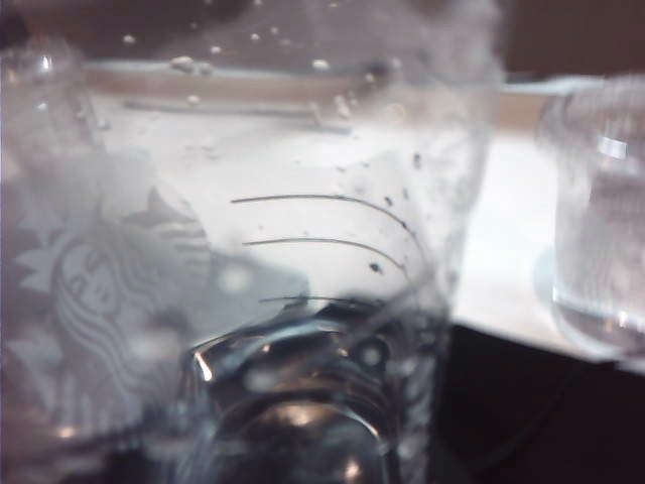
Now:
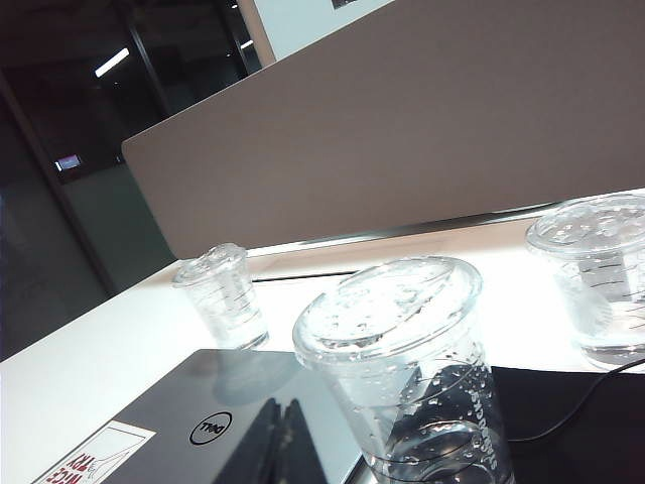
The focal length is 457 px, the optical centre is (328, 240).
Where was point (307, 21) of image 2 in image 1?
out of view
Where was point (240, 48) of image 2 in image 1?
out of view
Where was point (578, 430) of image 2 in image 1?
[538, 463]
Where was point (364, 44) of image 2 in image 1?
out of view
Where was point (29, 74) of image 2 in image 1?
out of view
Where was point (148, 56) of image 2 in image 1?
out of view
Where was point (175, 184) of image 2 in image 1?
out of view
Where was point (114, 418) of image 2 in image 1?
out of view
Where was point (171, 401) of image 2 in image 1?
out of view
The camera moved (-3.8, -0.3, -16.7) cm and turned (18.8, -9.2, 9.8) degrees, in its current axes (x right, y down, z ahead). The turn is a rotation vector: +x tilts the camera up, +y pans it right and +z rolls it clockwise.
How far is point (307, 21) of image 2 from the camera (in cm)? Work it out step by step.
Match in image 1: out of view, so can't triangulate
Depth by eye ~ 193.4 cm
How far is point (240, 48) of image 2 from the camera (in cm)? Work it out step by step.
Match in image 1: out of view, so can't triangulate
Depth by eye ~ 426.4 cm
